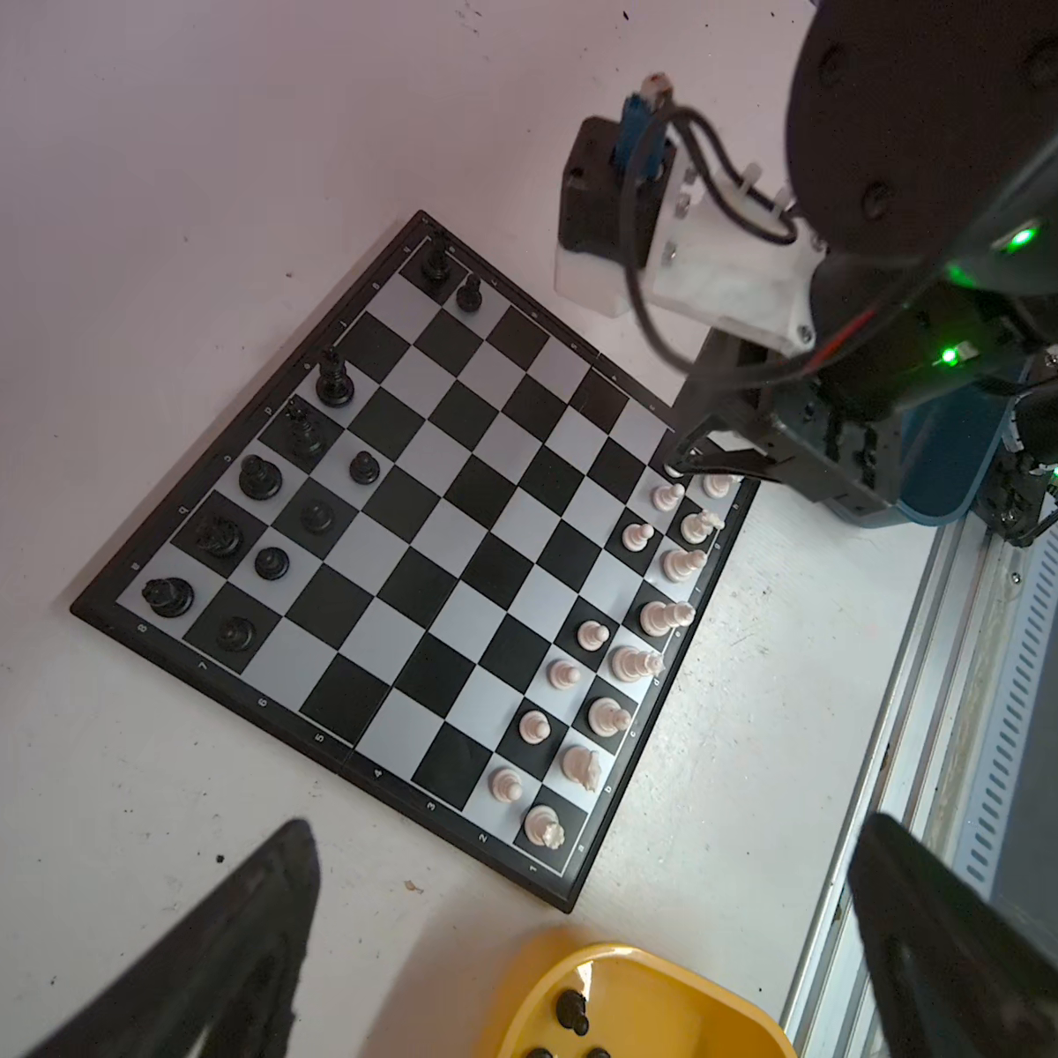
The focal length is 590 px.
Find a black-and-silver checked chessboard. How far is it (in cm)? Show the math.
Pixel: (428, 604)
Edges: (319, 762), (580, 339)
Apparent size = sqrt((580 - 319)**2 + (762 - 339)**2) = 497 px
Physical size ~ 27.7 cm
Depth = focal length * physical size / apparent size = 590 * 27.7 / 497 = 32.9 cm
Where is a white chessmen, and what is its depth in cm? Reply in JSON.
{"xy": [545, 831], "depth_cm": 29.8}
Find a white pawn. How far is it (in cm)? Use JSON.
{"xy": [680, 563], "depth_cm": 37.0}
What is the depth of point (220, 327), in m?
0.34
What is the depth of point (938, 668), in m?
0.46
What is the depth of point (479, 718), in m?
0.32
